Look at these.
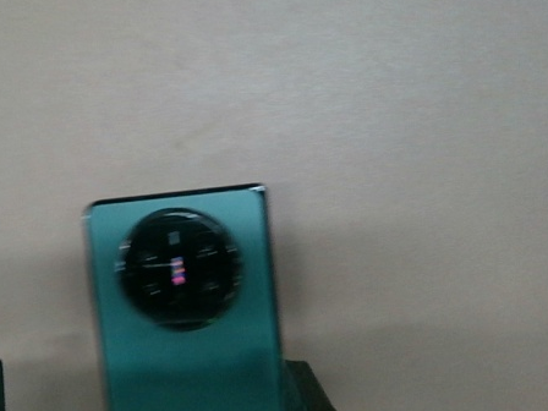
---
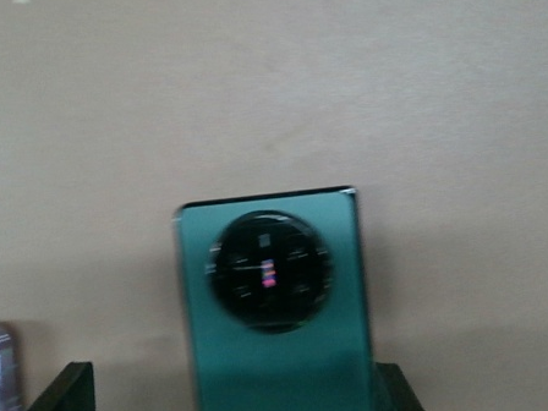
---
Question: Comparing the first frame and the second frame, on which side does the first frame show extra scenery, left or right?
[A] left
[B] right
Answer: B

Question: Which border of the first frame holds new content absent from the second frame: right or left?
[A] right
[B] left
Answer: A

